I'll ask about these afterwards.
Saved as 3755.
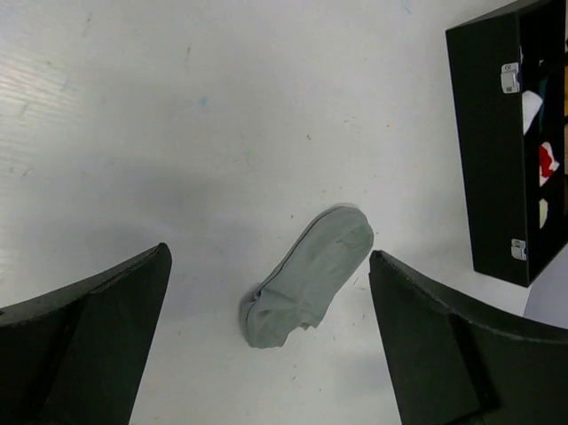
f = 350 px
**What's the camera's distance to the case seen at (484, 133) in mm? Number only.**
417

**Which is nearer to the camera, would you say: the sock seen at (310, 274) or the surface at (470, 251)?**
sock seen at (310, 274)

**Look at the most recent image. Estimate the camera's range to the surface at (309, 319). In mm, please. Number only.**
368

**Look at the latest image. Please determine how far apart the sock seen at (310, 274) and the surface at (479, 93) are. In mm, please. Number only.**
287

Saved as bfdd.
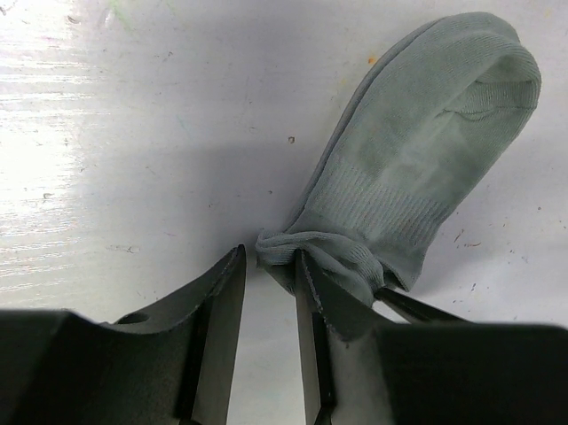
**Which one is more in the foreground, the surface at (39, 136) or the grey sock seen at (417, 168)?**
surface at (39, 136)

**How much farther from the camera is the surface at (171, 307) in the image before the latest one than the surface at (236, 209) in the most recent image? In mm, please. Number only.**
143

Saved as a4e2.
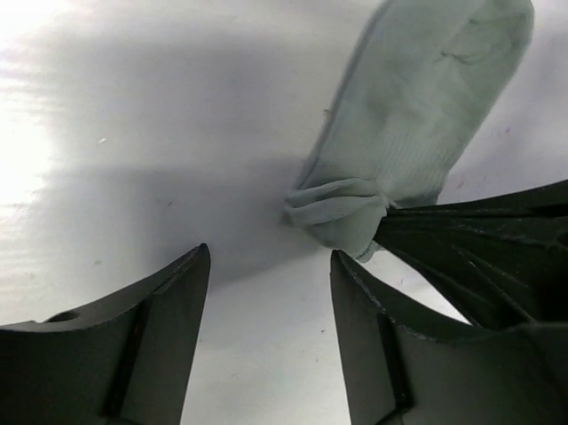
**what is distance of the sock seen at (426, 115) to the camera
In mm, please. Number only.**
170

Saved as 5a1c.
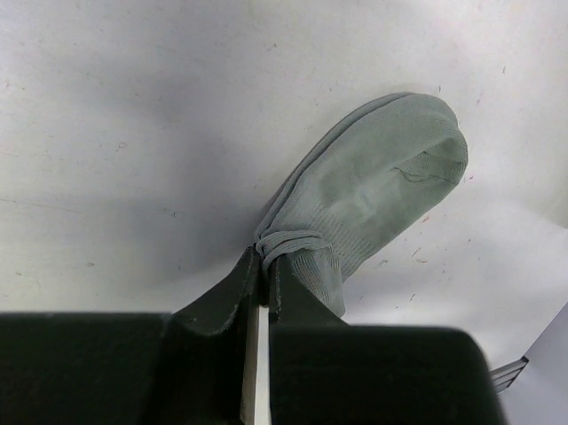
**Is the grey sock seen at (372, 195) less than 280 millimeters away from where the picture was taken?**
Yes

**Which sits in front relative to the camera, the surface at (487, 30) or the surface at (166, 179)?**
surface at (166, 179)

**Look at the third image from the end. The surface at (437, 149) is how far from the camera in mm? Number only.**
155

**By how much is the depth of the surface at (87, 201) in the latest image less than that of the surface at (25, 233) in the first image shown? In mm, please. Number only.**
103

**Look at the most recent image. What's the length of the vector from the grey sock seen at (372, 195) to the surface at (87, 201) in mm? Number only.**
127

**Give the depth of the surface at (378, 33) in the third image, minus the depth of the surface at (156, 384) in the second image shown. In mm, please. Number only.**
88

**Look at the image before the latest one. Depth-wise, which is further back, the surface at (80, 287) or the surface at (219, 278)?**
surface at (219, 278)

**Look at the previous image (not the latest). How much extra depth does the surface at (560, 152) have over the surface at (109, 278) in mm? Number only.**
89

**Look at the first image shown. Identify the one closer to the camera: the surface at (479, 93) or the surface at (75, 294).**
surface at (75, 294)

